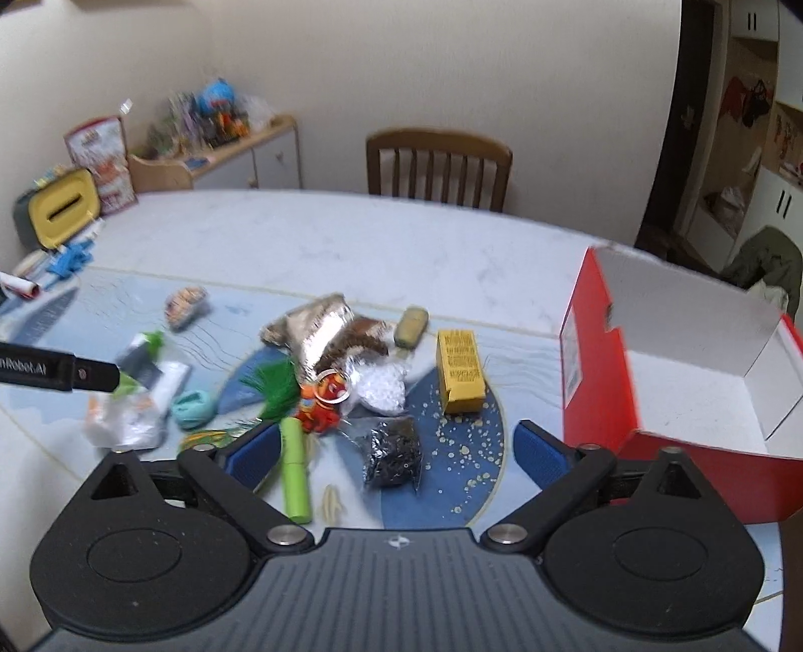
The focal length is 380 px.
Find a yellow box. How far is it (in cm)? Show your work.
Position in the image: (459, 370)
Edges: (438, 373), (482, 369)
Apparent size = sqrt((482 - 438)**2 + (373 - 369)**2) = 44 px
True size ~ 3.5 cm
Depth = focal length * true size / apparent size = 380 * 3.5 / 44 = 30.2 cm
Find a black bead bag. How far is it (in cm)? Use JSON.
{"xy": [393, 452], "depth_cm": 23.7}
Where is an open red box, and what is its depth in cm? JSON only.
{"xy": [597, 351], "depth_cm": 24.4}
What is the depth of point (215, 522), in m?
0.055
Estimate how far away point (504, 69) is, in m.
0.918
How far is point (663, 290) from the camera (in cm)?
30.3
